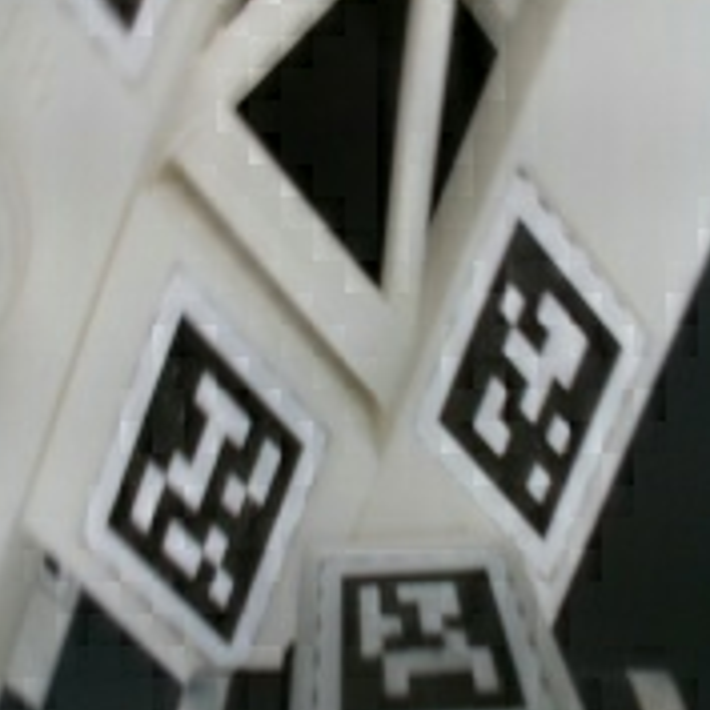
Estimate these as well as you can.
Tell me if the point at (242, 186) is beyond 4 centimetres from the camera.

Yes.

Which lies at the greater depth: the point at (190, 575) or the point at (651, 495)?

Measured from the camera, the farther of the point at (190, 575) and the point at (651, 495) is the point at (651, 495).

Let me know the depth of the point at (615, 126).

The z-distance from the camera to the point at (615, 126) is 8.8 centimetres.

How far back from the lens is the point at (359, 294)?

The distance from the camera to the point at (359, 294) comes out to 9.7 centimetres.

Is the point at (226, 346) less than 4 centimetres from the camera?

No.

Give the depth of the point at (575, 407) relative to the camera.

The camera sees the point at (575, 407) at a depth of 9.3 centimetres.

